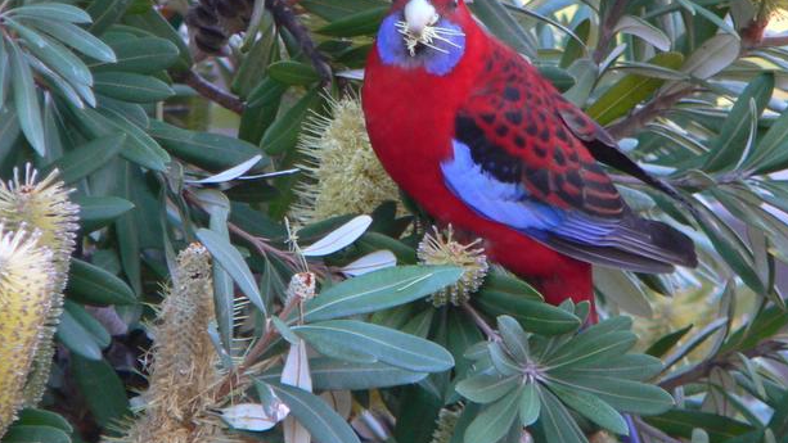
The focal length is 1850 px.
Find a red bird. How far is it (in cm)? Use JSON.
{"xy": [500, 149], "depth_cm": 90.8}
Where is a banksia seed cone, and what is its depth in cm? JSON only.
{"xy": [179, 399], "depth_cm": 71.3}
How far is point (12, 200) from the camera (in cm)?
69.9
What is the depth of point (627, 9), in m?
0.907
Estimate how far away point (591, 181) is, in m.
0.916
